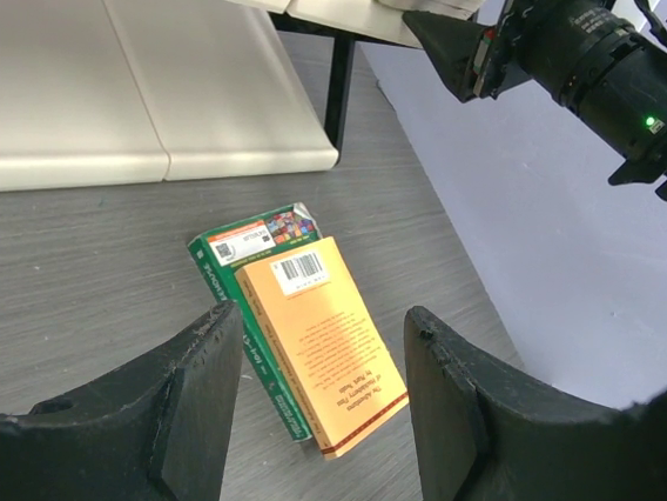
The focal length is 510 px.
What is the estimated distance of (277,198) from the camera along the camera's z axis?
0.553m

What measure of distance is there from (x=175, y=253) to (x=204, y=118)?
14.5cm

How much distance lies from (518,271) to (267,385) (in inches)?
18.02

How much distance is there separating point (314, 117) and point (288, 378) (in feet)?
1.097

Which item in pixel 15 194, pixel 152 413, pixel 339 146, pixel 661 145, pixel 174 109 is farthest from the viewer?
pixel 339 146

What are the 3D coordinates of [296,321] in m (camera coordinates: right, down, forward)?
(-0.032, 0.061, 0.434)

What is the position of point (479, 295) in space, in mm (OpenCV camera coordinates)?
(212, 66, 736)

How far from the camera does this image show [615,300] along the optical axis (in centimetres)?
66.7

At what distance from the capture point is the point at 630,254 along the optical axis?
647 millimetres

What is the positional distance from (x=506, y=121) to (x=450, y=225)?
167 mm

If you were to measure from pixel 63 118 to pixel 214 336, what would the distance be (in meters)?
0.363

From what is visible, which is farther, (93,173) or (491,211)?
(491,211)

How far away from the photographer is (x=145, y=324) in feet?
1.285

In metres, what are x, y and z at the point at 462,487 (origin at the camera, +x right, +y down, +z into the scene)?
(0.021, 0.039, 0.083)

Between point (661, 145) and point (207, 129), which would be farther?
point (207, 129)

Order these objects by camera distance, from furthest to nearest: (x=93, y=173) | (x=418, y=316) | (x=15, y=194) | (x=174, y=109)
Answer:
(x=174, y=109), (x=93, y=173), (x=15, y=194), (x=418, y=316)

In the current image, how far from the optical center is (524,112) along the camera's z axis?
0.701m

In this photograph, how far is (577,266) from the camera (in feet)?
2.262

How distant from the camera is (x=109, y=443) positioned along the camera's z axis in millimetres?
59

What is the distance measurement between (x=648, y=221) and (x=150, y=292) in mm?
585

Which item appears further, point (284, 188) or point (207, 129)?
point (284, 188)

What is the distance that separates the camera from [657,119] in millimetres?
284

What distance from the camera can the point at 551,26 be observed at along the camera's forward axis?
0.317m
